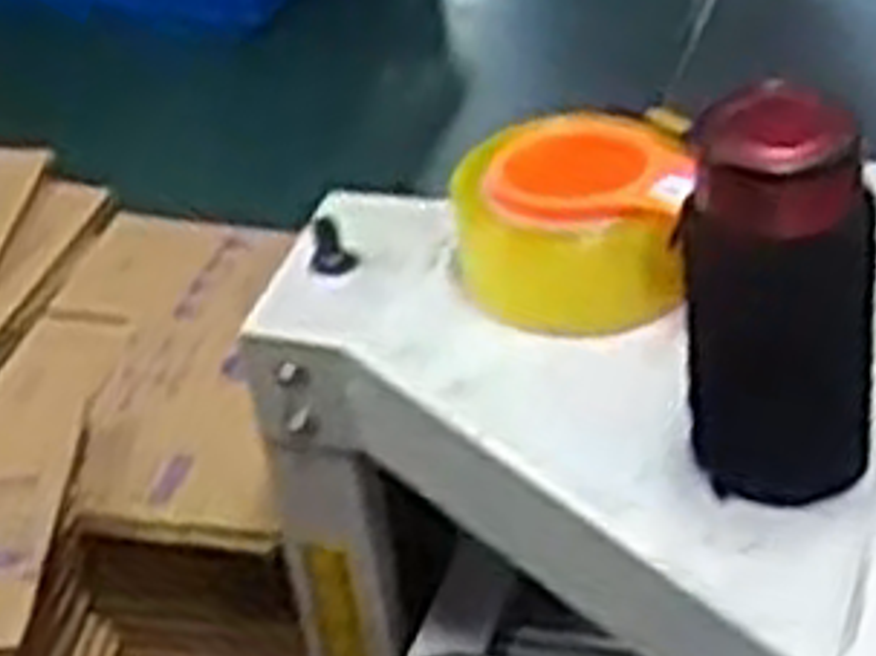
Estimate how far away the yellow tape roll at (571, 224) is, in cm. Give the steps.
Edges: (448, 189), (692, 189)
True size ≈ 11.3 cm
Apparent size = 692 − 448 = 244 px
Focal length ≈ 1980 px
Depth = focal length × true size / apparent size = 1980 × 11.3 / 244 = 91.7 cm
